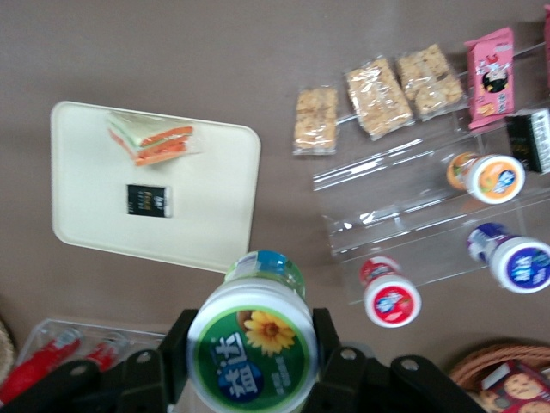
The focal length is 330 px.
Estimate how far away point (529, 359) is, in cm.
54.8
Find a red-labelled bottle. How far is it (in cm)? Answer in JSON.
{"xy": [50, 356], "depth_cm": 58.0}
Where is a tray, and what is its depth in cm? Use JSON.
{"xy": [204, 236], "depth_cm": 60.5}
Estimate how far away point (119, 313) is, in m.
0.661
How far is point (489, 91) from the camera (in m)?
0.445
